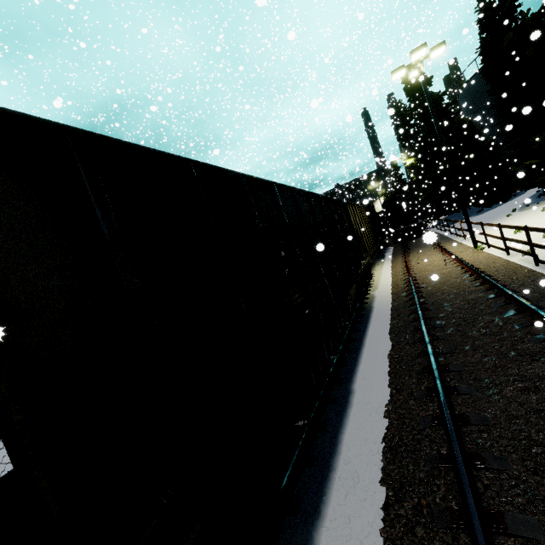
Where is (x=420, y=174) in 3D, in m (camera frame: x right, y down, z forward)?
(18.01, -11.99, 33.22)

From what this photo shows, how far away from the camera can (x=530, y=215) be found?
591 inches

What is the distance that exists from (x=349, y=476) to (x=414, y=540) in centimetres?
100

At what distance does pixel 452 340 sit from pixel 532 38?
524 centimetres

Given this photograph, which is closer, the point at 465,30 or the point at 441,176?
the point at 465,30

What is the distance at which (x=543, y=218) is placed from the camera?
1328 centimetres

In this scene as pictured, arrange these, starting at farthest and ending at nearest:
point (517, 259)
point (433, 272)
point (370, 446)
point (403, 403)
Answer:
point (433, 272)
point (517, 259)
point (403, 403)
point (370, 446)

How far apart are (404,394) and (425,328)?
2269 millimetres

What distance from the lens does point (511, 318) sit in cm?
596

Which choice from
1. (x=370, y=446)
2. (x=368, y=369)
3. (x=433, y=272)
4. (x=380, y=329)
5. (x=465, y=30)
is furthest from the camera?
(x=433, y=272)

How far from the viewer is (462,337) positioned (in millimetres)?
5914

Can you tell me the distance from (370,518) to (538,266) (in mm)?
10019

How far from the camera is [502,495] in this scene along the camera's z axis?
272 cm

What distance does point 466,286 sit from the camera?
29.4ft

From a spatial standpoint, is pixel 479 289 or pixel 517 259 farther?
pixel 517 259

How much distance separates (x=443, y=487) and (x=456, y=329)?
426cm

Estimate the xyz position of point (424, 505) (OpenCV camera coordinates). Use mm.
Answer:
(1619, 2481, 2902)

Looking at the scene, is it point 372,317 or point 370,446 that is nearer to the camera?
point 370,446

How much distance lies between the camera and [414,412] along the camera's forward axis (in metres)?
4.28

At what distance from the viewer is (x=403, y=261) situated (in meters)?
17.3

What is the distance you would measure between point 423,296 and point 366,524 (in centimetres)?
781

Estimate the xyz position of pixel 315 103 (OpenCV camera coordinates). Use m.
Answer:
(0.60, -2.37, 3.82)

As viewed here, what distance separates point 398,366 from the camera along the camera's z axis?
579 cm
